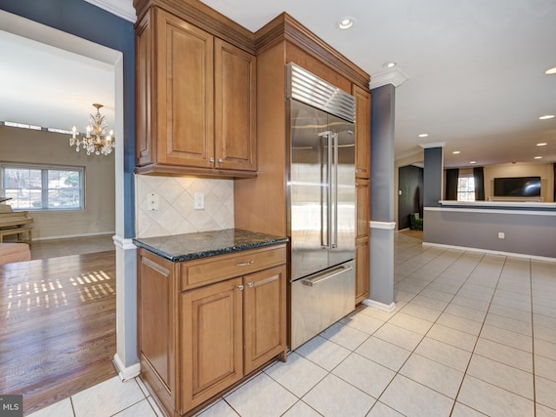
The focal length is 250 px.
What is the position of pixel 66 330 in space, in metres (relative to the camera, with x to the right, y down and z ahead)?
(-1.95, 1.13, 2.23)

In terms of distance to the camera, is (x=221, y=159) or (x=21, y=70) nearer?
(x=221, y=159)

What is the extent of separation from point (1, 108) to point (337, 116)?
607 cm

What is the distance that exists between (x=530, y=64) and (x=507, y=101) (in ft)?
3.75

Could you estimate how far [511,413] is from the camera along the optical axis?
1487mm

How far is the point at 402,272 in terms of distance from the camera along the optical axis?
4.17 metres

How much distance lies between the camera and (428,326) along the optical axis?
2455mm

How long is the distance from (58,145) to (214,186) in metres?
7.23

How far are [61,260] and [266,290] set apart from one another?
4.91 metres

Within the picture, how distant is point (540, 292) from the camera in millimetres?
3391

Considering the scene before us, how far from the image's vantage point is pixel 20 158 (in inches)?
239

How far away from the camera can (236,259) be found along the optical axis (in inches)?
59.8

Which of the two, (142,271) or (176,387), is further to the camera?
(142,271)

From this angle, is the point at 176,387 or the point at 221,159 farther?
the point at 221,159

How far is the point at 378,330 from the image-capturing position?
237 centimetres

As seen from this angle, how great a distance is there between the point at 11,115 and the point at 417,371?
7544 mm

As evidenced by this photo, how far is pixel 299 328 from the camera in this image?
1.94 meters

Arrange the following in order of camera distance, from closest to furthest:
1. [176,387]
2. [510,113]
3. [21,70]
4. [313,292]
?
[176,387] → [313,292] → [21,70] → [510,113]

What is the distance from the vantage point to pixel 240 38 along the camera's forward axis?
191 centimetres

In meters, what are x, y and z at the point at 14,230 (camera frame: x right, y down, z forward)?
(-6.16, 0.52, 5.57)

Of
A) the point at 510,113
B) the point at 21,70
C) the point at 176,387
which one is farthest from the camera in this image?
the point at 510,113

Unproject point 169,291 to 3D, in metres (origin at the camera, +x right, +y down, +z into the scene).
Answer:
(-0.58, 0.44, 1.31)

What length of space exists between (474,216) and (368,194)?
450cm
